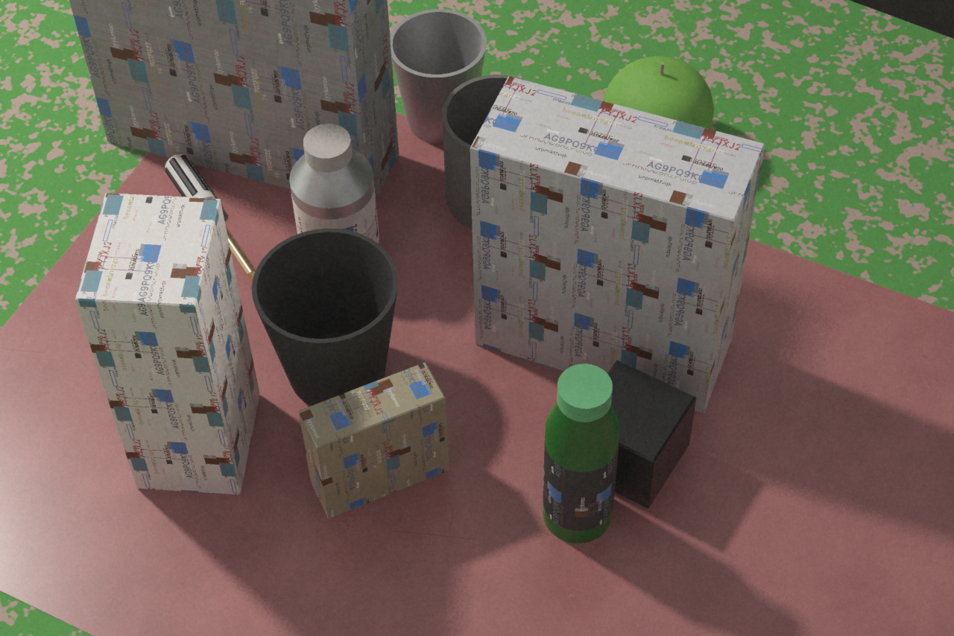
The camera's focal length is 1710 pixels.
**Estimate how far from the lens the screwdriver at pixel (200, 188) is.**
1.179 m.

**Q: distance between the bottle at pixel (333, 185) and the screwdriver at pixel (200, 188)?**
0.138 m.

**Relative to the camera, is the box at pixel (609, 235) farther off than point (134, 133)? Reply YES or NO.**
NO.

**Length of the straight line joining the cup at pixel (326, 304) and the box at pixel (609, 235)?**
0.214 m.

**How far back from the lens is point (691, 96)?**
1.161 m.

**Which is the closer of the two, point (272, 113) or point (501, 132)?**
Point (501, 132).

